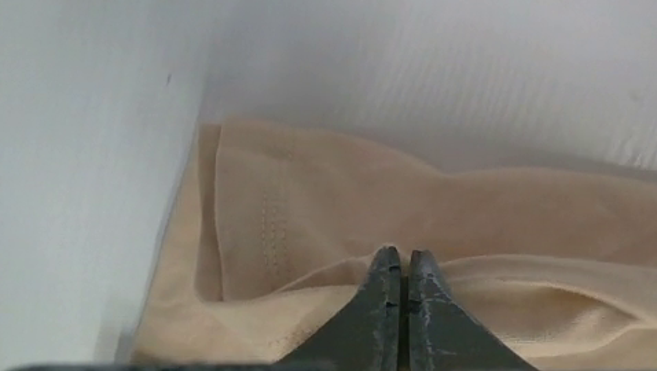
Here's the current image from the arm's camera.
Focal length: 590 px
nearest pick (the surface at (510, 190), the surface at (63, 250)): surface at (510, 190)
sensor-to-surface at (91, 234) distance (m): 0.258
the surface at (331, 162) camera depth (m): 0.226
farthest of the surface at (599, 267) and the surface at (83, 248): surface at (83, 248)
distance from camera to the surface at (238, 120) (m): 0.234
